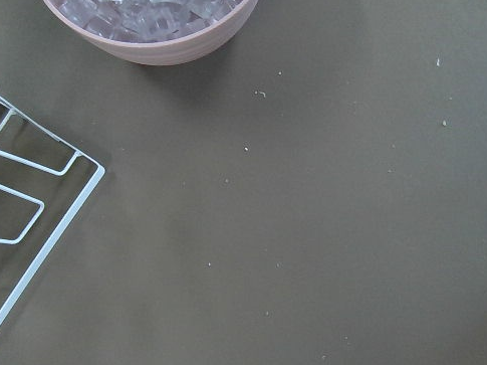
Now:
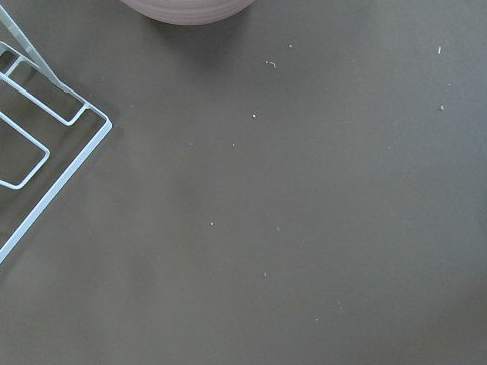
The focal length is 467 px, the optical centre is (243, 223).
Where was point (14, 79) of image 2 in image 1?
[5, 136]
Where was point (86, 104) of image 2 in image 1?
[77, 152]
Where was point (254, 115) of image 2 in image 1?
[246, 148]
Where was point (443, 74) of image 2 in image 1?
[444, 88]
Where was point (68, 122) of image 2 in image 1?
[60, 172]
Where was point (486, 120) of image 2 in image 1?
out of view
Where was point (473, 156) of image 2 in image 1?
[481, 173]
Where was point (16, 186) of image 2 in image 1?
[14, 241]
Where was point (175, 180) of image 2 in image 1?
[170, 222]
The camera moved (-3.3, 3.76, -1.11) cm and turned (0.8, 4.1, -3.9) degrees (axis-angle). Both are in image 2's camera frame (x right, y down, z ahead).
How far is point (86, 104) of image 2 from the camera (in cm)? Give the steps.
In image 1: (77, 152)
Lens distortion: small
Without the rotation = (77, 152) rotated by (-0.8, -4.1, 3.9) degrees = (44, 144)
Shift in x = 44 - 86 = -42 px
Pixels from centre = 44 - 243 = -199 px
Depth = (focal length * move right - pixels from centre * move ahead) / shift = (467 * (-3.3) - (-199) * (-1.11)) / (-42) = (-1541.1 - 220.89) / (-42) = -1761.99 / (-42) = 42.0 cm
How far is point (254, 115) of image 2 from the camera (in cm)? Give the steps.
In image 1: (246, 148)
Lens distortion: small
Without the rotation = (246, 148) rotated by (-0.8, -4.1, 3.9) degrees = (217, 154)
Shift in y = 154 - 115 = 39 px
Pixels from centre = 154 - 223 = -69 px
Depth = (focal length * move down - pixels from centre * move ahead) / shift = (467 * 3.76 - (-69) * (-1.11)) / 39 = (1755.92 - 76.59) / 39 = 1679.33 / 39 = 43.1 cm
